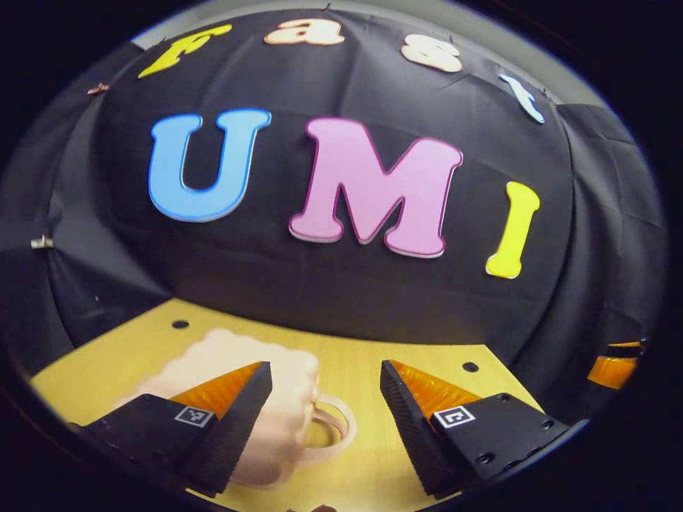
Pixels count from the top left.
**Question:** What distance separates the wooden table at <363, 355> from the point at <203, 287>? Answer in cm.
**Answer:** 49.1

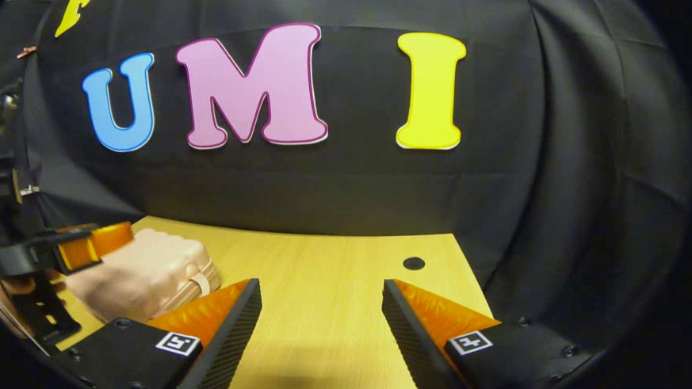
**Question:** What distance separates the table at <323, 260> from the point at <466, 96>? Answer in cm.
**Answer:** 56.5

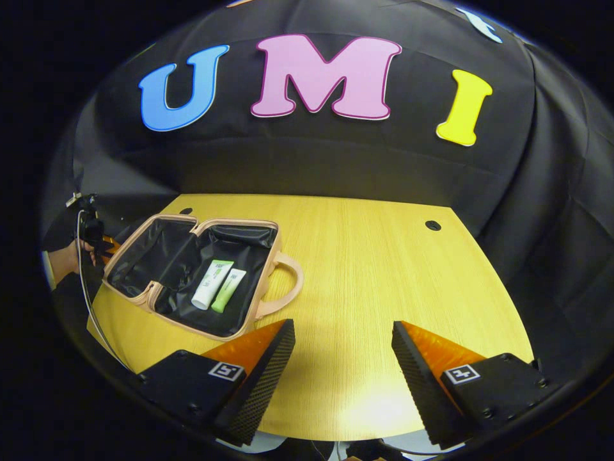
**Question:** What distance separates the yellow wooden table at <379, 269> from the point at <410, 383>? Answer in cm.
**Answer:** 38.2

